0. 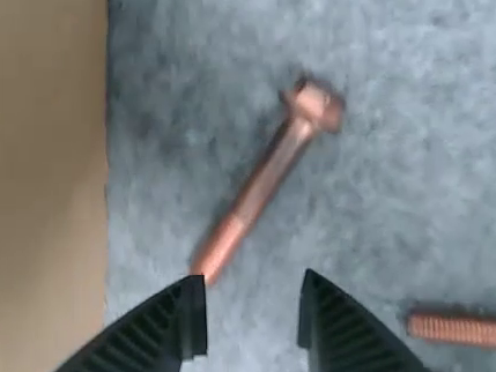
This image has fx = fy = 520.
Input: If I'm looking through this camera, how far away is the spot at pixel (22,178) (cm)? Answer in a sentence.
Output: The scene depth at the spot at pixel (22,178) is 12.1 centimetres.
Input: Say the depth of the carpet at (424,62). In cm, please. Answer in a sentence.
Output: In camera coordinates, the carpet at (424,62) has a depth of 15.2 centimetres.
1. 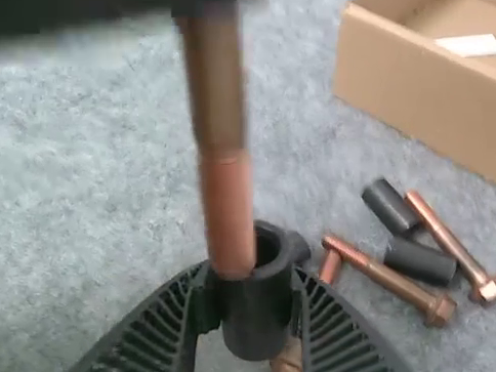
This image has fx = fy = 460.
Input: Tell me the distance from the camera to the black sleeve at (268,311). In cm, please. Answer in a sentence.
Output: The black sleeve at (268,311) lies at roughly 11.7 centimetres from the camera.
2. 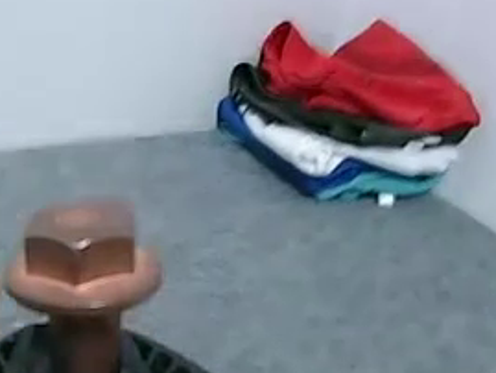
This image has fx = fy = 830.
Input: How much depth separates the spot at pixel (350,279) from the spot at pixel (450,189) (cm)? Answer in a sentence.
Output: The depth gap between the spot at pixel (350,279) and the farther spot at pixel (450,189) is 20.2 centimetres.
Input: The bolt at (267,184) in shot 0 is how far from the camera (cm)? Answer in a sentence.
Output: In camera coordinates, the bolt at (267,184) in shot 0 has a depth of 15.6 centimetres.
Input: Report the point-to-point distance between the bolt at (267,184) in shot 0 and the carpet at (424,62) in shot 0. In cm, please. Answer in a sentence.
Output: The real-world distance between the bolt at (267,184) in shot 0 and the carpet at (424,62) in shot 0 is approximately 5.6 centimetres.
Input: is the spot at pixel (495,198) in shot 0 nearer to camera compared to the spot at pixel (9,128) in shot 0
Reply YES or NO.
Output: NO.
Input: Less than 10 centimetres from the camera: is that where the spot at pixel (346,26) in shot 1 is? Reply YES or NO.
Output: NO.
